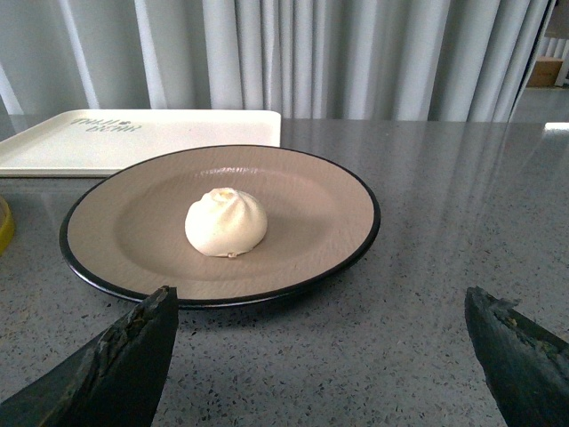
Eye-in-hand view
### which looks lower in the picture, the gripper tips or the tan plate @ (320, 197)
the gripper tips

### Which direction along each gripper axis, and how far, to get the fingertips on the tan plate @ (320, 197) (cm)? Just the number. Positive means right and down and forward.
[2.2, 6.6, 19.4]

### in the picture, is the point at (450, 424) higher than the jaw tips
no

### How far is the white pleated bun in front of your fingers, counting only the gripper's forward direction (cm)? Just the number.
12.6

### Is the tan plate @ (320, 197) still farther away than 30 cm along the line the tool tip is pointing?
no

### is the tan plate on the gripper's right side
yes

